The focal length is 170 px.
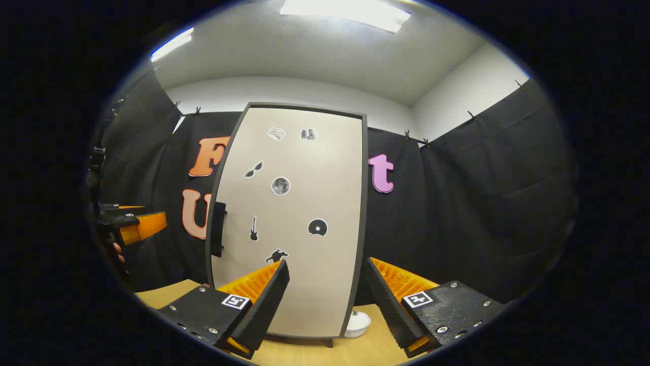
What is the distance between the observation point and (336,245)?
41.6 centimetres

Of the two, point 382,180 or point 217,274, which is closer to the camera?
point 217,274

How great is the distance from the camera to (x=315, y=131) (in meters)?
0.493

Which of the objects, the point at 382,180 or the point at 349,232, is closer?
the point at 349,232

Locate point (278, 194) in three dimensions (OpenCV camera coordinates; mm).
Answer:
(-131, 24, 429)

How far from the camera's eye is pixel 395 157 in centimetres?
115.5

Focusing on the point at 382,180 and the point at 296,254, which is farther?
the point at 382,180

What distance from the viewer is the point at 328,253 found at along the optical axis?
0.408 metres

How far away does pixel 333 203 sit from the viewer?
445 mm

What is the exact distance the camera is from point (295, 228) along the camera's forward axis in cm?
41.4

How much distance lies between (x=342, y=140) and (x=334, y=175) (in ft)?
0.448

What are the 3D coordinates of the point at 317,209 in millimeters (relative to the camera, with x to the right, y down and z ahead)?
(-23, 69, 435)

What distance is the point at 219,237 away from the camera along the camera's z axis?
368 mm

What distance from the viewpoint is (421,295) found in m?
0.063

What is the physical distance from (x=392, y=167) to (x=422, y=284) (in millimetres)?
1167

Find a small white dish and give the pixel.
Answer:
(358,326)

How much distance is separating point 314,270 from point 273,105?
61.6 centimetres

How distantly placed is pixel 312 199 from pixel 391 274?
0.348m
